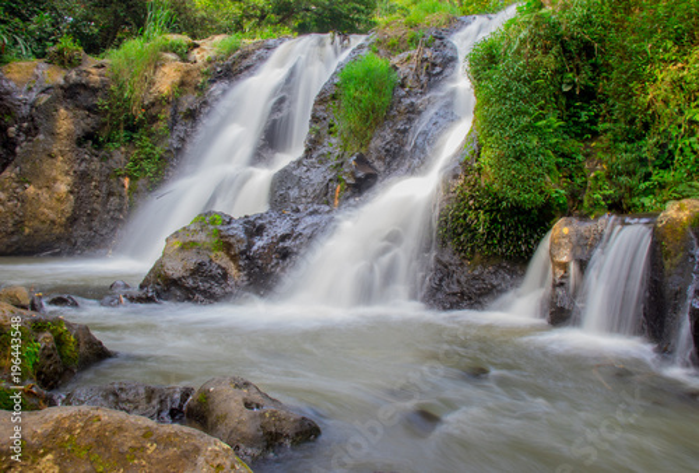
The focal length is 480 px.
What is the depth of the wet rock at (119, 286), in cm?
713.3
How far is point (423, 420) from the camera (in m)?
3.343
